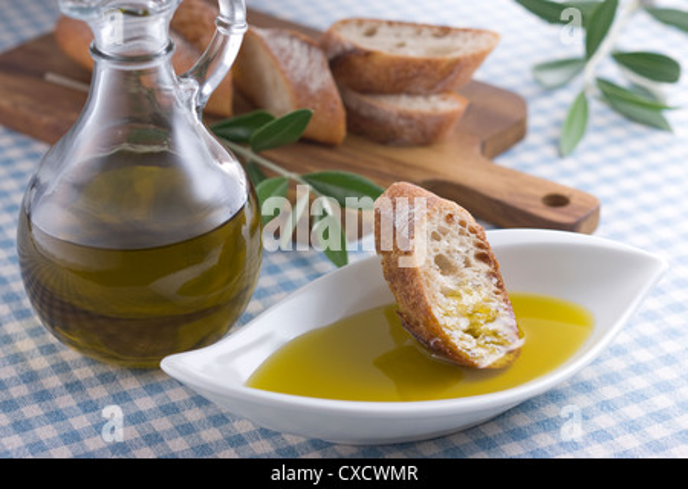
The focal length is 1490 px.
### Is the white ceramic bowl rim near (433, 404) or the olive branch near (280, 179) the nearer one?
the white ceramic bowl rim

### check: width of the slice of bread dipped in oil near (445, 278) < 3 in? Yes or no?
yes

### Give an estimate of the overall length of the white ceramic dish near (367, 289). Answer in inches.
7 in

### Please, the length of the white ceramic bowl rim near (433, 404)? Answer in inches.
7 in

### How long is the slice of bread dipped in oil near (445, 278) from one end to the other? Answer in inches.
3 in

